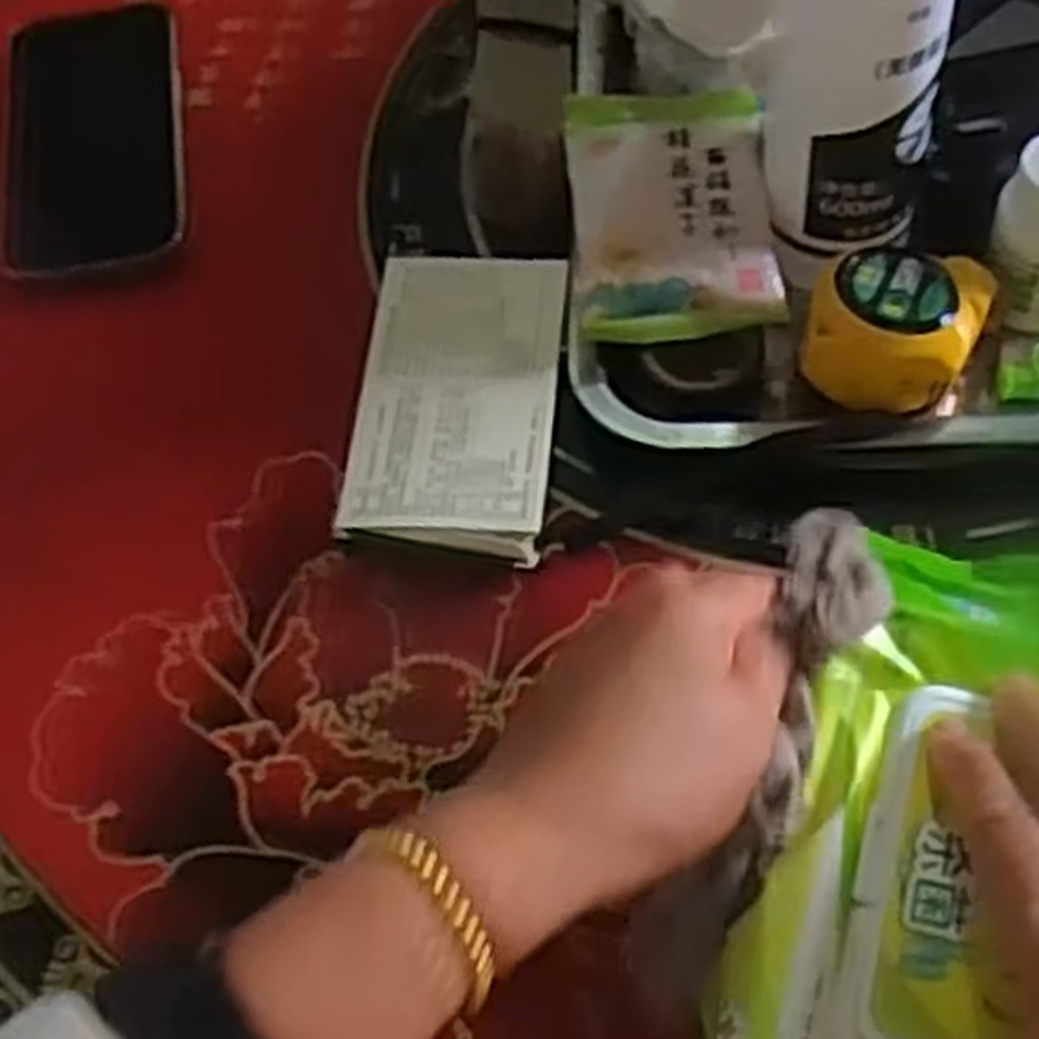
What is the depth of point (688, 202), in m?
0.495
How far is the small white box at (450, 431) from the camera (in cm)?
49.1
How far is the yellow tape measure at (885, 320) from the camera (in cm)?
48.4
